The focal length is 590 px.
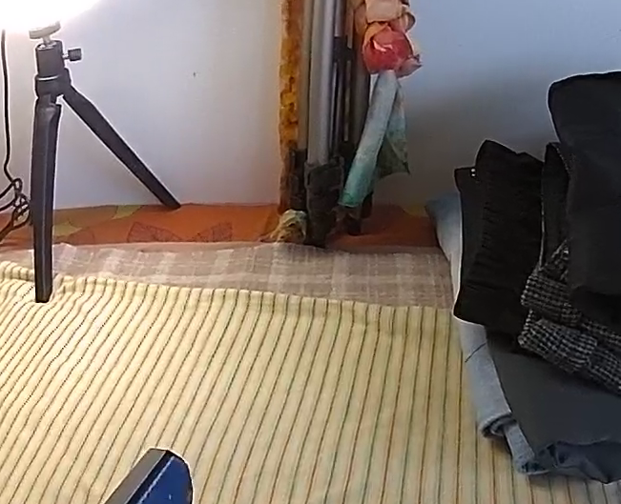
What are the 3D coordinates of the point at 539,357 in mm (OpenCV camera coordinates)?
(116, 53, 278)

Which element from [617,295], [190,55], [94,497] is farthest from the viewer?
[190,55]

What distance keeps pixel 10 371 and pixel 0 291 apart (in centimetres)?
10.4

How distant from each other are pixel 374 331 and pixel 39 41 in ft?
1.30

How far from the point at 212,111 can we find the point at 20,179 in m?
0.21

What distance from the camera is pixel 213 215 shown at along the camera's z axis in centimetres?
53.1

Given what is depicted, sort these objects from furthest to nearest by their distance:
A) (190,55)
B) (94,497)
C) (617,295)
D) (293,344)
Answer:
(190,55), (293,344), (94,497), (617,295)

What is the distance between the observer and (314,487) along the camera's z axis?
0.28 metres

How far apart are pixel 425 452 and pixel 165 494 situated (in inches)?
8.59

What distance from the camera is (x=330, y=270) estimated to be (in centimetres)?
44.0

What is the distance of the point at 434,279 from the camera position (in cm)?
42.2

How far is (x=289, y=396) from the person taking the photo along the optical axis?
333 millimetres

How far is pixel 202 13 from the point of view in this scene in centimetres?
45.9

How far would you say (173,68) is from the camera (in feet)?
1.59

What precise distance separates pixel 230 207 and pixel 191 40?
6.20 inches

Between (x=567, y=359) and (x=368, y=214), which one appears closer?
(x=567, y=359)

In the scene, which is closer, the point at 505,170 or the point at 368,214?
the point at 505,170

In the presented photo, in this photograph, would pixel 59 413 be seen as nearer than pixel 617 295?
No

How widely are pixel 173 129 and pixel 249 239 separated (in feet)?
0.42

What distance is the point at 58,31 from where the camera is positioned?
460 millimetres

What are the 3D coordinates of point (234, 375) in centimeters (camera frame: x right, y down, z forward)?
(-4.8, 7.4, 35.1)

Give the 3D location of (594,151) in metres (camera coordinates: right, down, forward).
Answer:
(0.149, -0.057, 0.284)

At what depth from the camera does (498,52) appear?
45.4 centimetres
